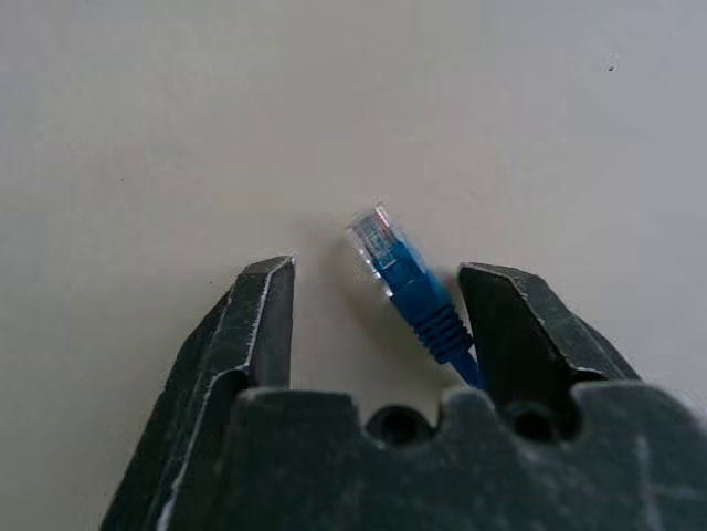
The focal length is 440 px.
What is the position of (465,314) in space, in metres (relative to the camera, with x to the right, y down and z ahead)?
(0.029, 0.012, 0.109)

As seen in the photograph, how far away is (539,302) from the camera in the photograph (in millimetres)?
74

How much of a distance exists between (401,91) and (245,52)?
1.78 inches

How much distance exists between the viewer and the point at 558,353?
66 millimetres

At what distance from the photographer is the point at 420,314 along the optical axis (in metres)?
0.106

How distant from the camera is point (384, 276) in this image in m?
0.103

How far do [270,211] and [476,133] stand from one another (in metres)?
0.061

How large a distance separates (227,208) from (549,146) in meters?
0.091

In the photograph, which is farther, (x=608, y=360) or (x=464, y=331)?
(x=464, y=331)

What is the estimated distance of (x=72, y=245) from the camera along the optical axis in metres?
0.111

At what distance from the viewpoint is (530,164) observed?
0.121m

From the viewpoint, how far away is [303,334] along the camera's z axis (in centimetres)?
10.9

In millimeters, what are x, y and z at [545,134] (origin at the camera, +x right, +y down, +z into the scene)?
(56, -37, 124)

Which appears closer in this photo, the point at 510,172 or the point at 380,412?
the point at 380,412

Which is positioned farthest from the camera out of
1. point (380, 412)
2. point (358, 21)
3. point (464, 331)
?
point (358, 21)

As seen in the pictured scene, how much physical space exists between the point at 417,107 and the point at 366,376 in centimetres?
7.5

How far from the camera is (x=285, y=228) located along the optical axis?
4.47 inches

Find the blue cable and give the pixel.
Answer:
[403, 278]
